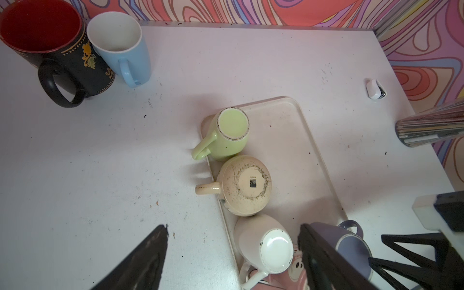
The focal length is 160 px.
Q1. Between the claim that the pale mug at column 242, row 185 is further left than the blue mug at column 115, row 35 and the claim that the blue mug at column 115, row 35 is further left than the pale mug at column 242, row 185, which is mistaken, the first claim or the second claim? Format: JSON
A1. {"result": "the first claim"}

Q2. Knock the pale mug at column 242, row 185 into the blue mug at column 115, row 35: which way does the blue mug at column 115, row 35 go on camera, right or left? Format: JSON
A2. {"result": "left"}

